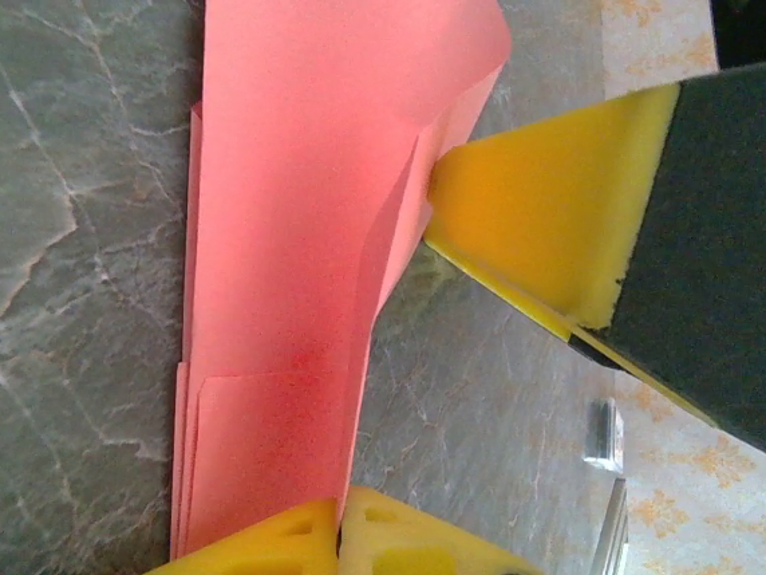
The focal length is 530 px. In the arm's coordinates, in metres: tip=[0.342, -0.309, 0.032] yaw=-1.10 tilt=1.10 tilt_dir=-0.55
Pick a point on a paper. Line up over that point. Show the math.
Paper: pixel (335, 101)
Going straight down, the gripper lands at: (283, 505)
Error right in the image ≈ 0.016 m
Error up in the image ≈ 0.085 m
Image right, in the arm's axes = (cos(yaw), sin(yaw)) = (cos(-1.10), sin(-1.10)) = (0.454, -0.891)
Image up, in the arm's axes = (-sin(yaw), cos(yaw)) = (0.891, 0.454)
Move = error right × image right + error up × image up = 0.016 × (0.454, -0.891) + 0.085 × (0.891, 0.454) = (0.083, 0.024) m
Target = tip + move = (0.342, -0.309) + (0.083, 0.024) = (0.425, -0.285) m
Distance to move = √(0.083² + 0.024²) = 0.086 m
Lined up already (within 0.02 m)? 0.086 ≥ 0.02, so no
